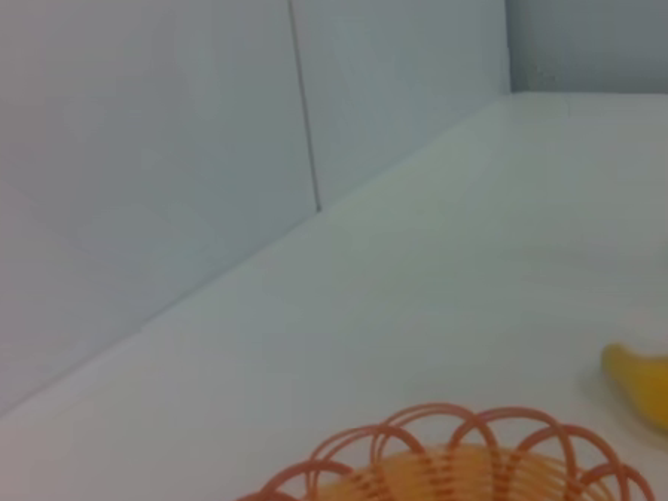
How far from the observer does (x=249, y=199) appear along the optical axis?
2.060ft

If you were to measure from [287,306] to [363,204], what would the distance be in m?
0.174

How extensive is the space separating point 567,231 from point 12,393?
1.185 ft

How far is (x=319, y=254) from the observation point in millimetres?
629

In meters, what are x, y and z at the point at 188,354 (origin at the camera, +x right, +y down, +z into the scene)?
(-0.084, 0.060, 0.522)

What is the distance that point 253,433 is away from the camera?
0.441 meters

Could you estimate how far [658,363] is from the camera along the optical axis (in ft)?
1.340

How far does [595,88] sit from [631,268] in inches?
16.42

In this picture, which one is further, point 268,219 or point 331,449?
point 268,219

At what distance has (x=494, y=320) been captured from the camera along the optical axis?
512 millimetres

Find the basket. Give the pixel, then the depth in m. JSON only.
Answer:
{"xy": [451, 497], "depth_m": 0.336}

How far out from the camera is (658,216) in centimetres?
61.4

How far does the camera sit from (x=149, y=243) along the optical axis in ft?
1.820

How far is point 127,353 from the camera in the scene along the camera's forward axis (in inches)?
21.03

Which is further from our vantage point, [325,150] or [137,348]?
[325,150]

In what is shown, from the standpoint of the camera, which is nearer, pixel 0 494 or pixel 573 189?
pixel 0 494

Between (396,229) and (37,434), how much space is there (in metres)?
0.291

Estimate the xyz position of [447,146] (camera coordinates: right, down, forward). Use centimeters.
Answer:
(10.2, -9.4, 81.4)
